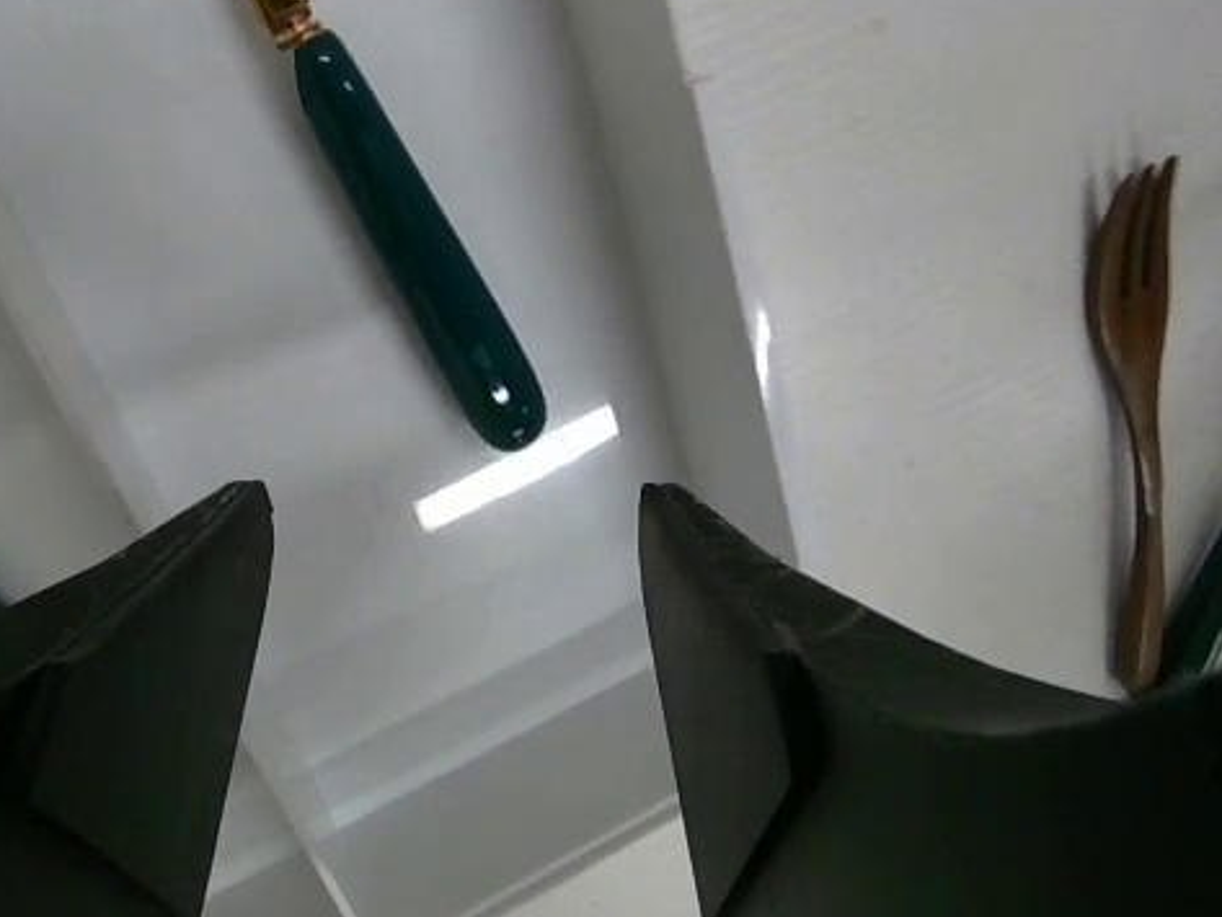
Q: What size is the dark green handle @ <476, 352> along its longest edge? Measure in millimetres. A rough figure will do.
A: 79 mm
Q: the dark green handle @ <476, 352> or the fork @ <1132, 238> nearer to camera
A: The dark green handle
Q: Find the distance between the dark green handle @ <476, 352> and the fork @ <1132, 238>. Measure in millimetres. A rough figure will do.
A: 173 mm
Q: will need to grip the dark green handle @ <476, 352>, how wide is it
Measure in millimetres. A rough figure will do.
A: 13 mm
